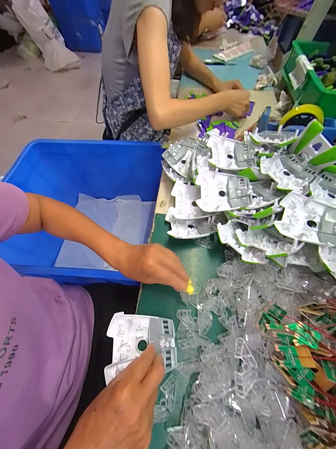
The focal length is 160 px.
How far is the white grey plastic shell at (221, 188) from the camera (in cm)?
33.6
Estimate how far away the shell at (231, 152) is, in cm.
36.8
